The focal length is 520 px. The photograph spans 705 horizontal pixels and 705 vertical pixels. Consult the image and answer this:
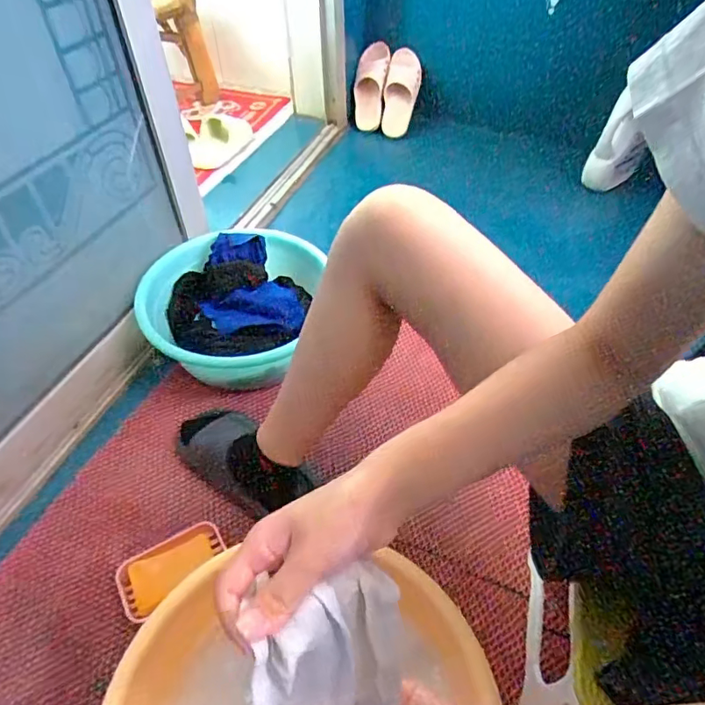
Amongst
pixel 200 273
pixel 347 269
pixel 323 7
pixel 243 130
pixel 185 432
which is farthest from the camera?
pixel 243 130

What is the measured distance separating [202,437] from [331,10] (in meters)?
1.02

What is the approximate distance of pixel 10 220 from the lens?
60.9 cm

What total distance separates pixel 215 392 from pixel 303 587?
0.62 meters

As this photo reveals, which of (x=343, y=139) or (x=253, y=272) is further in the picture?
(x=343, y=139)

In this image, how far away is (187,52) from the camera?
1396 mm

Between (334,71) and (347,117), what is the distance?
0.490ft

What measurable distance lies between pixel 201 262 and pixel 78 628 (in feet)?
1.86

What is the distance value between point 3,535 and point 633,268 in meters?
0.79

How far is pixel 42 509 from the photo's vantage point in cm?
71.4

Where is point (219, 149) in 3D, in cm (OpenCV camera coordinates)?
(-33.9, -51.9, 131.6)

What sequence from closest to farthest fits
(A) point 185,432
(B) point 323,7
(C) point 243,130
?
1. (A) point 185,432
2. (B) point 323,7
3. (C) point 243,130

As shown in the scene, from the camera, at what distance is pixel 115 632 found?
71.3 cm

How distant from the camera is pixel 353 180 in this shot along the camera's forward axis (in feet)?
4.34

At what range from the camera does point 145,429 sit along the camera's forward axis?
810 mm

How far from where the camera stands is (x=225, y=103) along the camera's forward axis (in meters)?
1.47

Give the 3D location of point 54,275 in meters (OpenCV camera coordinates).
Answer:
(-0.406, -0.105, 0.704)

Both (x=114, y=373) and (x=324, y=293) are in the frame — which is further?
(x=114, y=373)

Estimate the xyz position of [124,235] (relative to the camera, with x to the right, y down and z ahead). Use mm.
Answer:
(-353, -181, 796)

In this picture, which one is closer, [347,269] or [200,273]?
[347,269]

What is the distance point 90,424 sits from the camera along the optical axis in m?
0.77

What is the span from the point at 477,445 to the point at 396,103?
4.158ft

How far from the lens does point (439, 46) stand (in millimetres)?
1269
